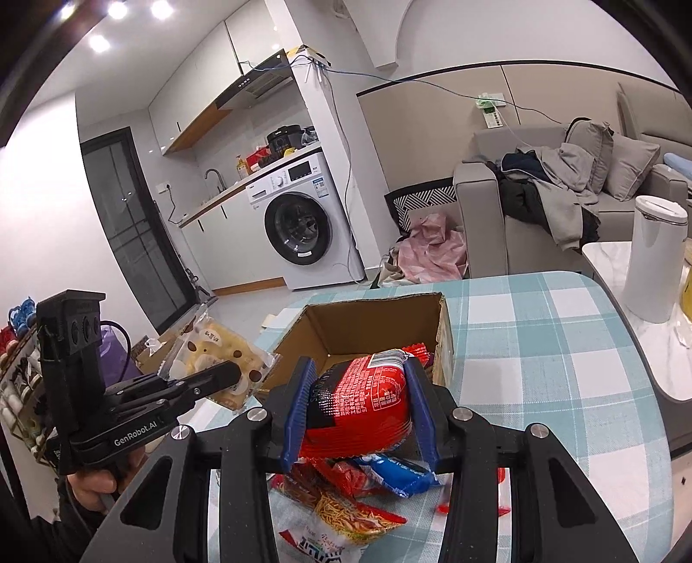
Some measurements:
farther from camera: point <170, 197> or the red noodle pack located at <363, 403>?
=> Point <170, 197>
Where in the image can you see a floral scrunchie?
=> Not in the image
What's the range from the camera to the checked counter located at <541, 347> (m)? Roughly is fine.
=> 0.30m
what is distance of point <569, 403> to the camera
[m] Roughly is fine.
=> 0.21m
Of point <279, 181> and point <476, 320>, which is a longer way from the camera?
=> Point <279, 181>
